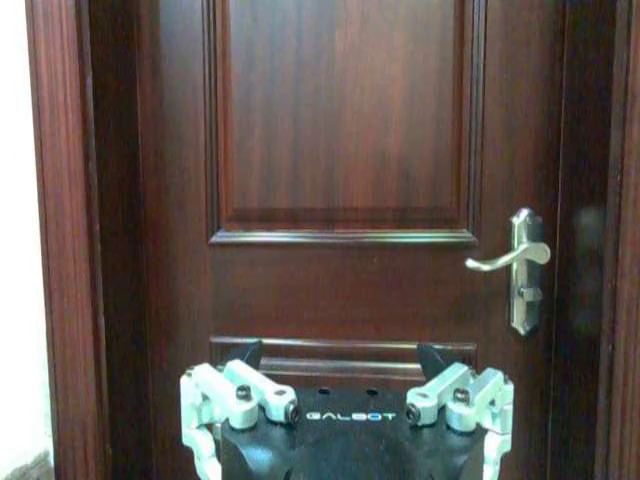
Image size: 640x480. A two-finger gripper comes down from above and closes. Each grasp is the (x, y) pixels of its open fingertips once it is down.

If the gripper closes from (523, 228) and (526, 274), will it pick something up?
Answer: Yes

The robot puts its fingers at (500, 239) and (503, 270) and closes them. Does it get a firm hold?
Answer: Yes

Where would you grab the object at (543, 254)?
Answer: [[498, 240], [499, 271]]

